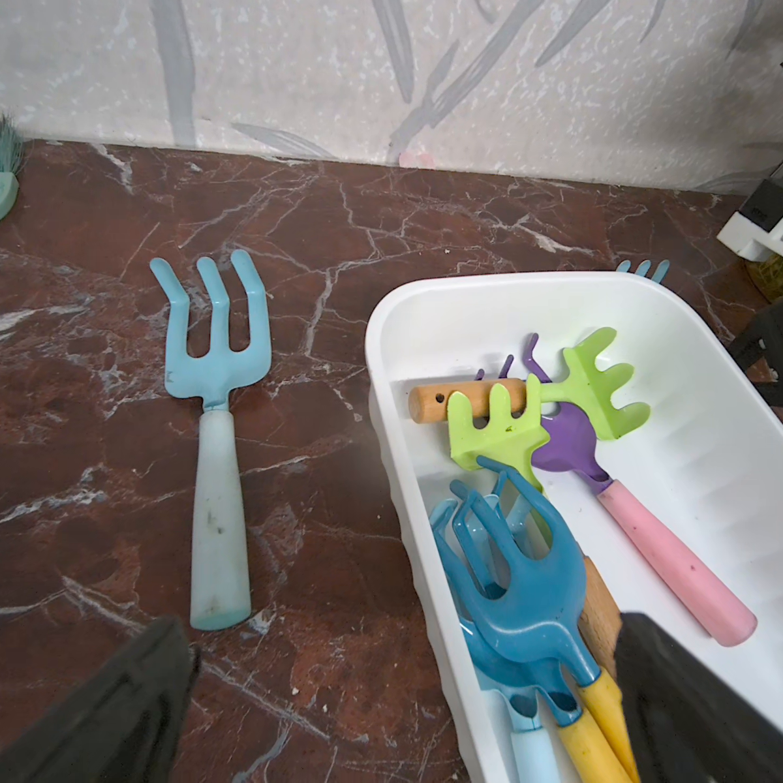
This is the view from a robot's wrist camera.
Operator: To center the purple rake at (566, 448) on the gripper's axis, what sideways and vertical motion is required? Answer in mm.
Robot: 113 right and 81 down
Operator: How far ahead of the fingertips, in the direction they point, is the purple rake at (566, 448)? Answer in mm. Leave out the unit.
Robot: 187
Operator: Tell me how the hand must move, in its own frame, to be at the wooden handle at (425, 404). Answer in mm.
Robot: 16 right, 40 down and 171 forward
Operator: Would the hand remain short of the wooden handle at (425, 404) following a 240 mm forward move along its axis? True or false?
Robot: false
